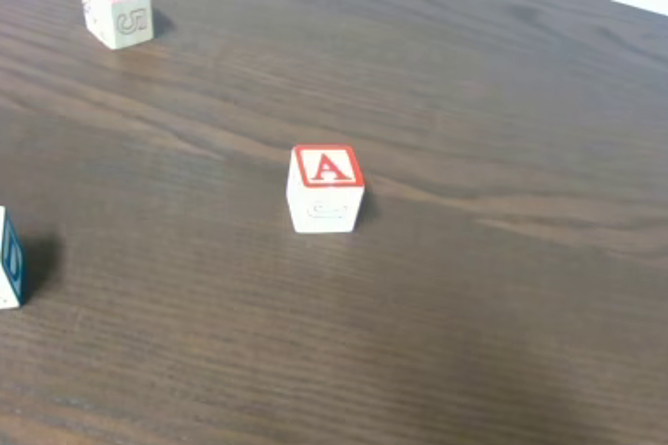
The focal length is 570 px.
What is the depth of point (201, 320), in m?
0.238
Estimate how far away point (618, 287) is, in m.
0.297
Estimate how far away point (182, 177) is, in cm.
28.5
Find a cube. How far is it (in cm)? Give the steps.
Position in the image: (107, 21)
Endpoints: (86, 22), (152, 22)
Size in pixels = 152 - 86 = 66 px
True size ≈ 3.9 cm
Distance = focal length × true size / size in pixels = 570 × 3.9 / 66 = 33.7 cm
